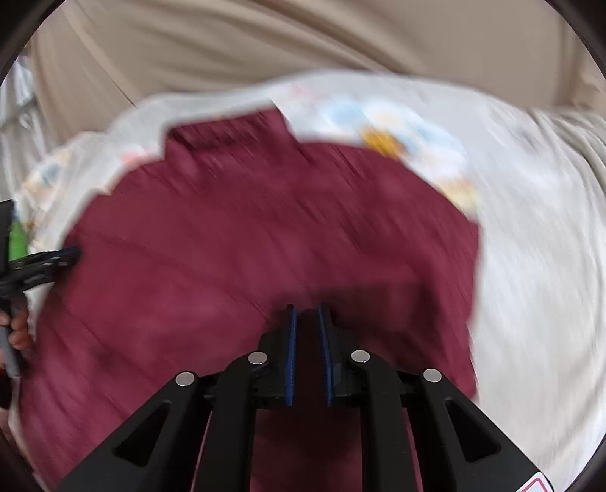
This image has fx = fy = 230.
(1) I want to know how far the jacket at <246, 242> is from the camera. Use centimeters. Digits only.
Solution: 14.6
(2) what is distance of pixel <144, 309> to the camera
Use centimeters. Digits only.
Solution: 12.0
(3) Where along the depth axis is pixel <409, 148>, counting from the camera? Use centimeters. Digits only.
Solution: 21.4
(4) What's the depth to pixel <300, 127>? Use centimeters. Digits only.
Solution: 24.8
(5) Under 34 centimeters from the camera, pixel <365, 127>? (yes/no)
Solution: yes
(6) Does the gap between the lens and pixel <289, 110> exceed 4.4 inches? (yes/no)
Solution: yes
